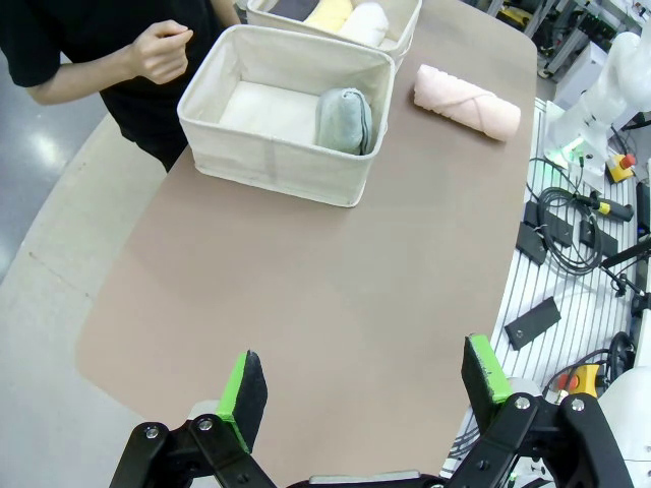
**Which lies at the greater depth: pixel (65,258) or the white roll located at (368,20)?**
pixel (65,258)

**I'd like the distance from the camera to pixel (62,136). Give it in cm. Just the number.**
153.7

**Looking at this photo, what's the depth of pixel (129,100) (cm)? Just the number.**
66.3

